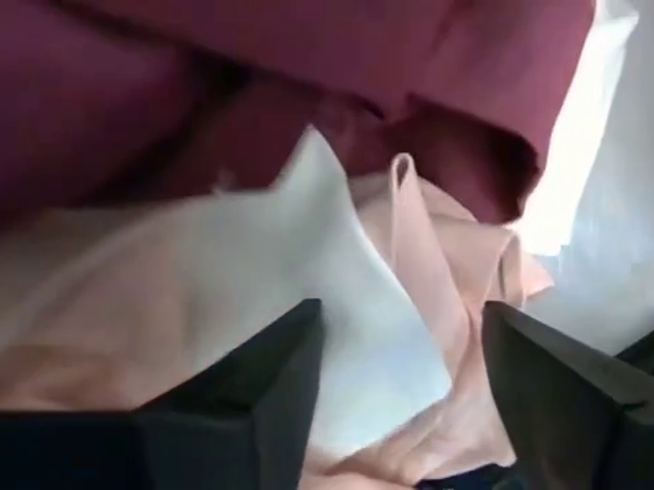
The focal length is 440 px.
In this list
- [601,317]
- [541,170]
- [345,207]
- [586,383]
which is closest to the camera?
[586,383]

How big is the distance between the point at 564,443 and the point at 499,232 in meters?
0.065

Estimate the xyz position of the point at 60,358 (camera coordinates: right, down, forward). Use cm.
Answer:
(-6.1, 2.6, 10.8)

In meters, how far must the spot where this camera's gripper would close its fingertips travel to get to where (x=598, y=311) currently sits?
0.167

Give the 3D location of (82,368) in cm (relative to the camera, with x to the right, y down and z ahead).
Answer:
(-5.7, 2.9, 10.8)

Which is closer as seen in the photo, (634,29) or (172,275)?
(172,275)

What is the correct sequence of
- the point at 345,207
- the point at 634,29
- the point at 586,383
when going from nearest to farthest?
the point at 586,383
the point at 345,207
the point at 634,29

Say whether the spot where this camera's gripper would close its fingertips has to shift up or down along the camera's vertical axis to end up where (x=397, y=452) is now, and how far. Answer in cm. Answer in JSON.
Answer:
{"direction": "down", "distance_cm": 4.0}

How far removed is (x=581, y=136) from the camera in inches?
6.97

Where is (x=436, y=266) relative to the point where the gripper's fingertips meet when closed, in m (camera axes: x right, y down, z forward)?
(0.007, -0.014, -0.002)

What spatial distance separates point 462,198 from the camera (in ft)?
0.429

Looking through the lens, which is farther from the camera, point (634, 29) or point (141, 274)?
point (634, 29)

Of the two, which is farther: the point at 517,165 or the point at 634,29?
the point at 634,29

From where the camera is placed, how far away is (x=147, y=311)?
0.105 meters

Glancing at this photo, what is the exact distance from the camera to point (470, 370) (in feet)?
0.382

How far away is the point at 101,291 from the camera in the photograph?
106mm

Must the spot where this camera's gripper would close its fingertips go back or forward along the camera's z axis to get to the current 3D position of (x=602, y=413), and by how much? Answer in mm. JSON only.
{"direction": "back", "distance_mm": 50}

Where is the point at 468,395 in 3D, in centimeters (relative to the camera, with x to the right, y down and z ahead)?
(3.9, 4.1, 11.9)

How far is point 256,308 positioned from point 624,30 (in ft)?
0.597

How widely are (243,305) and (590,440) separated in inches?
2.88

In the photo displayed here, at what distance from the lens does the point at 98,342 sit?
0.352ft

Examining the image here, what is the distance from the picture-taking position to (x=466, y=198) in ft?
0.430

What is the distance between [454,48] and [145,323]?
92 mm

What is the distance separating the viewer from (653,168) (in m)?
0.197

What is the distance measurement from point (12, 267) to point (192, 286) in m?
0.040

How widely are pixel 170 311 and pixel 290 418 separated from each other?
0.154ft

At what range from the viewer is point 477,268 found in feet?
0.387
